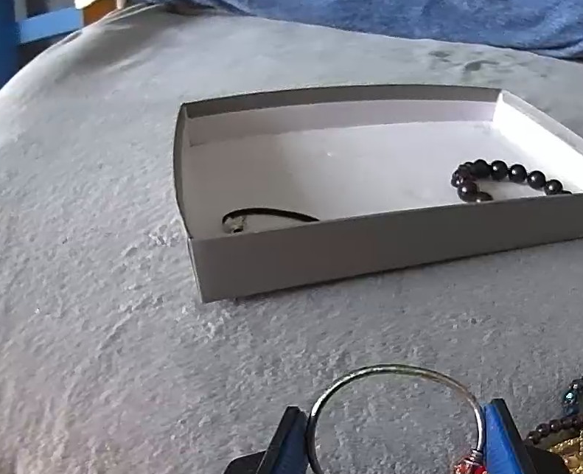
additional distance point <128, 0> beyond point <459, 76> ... 294 mm
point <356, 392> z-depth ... 169 mm
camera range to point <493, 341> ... 186 mm
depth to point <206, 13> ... 861 mm
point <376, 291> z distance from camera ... 215 mm
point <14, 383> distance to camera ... 174 mm
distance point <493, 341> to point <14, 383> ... 223 mm
